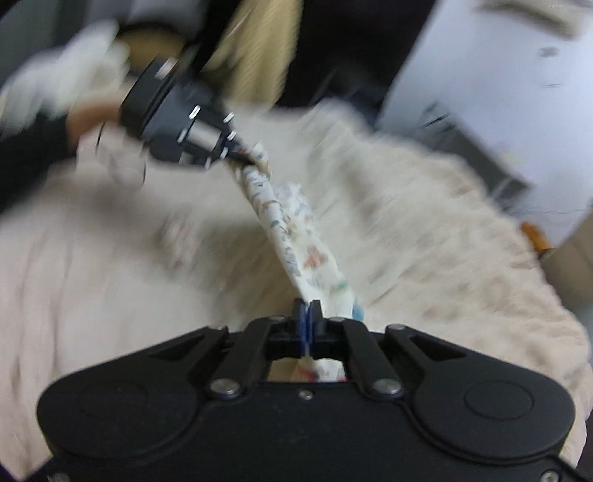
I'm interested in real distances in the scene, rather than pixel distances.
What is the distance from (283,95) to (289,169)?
3.438 ft

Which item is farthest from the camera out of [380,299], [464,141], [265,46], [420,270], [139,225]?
[464,141]

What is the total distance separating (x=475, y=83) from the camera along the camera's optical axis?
5.860ft

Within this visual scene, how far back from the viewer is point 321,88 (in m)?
1.561

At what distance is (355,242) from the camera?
1.950 ft

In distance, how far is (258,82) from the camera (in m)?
1.174

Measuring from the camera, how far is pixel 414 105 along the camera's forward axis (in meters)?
2.167

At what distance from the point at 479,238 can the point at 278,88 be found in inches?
44.74

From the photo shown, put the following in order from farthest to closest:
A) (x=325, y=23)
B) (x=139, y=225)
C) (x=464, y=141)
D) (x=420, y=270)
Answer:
(x=464, y=141) > (x=325, y=23) > (x=420, y=270) > (x=139, y=225)

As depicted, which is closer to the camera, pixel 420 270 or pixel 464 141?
pixel 420 270

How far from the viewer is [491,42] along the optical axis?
5.052ft

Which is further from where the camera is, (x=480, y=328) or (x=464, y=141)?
(x=464, y=141)

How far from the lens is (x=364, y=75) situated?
1738 millimetres

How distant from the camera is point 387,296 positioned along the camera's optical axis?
48.9 centimetres

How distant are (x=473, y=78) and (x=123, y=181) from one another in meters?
2.634

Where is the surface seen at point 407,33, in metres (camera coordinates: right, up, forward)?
(0.762, 1.598, 1.559)

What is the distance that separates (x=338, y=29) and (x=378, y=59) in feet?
1.507

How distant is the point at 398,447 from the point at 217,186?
551 mm

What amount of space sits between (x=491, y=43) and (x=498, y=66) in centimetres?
28.1

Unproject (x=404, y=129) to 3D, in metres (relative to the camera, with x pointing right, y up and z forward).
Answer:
(0.879, 1.028, 2.237)

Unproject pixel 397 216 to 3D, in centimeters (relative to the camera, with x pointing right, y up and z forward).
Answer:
(21.7, 6.5, 63.8)

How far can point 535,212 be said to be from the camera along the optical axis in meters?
1.441
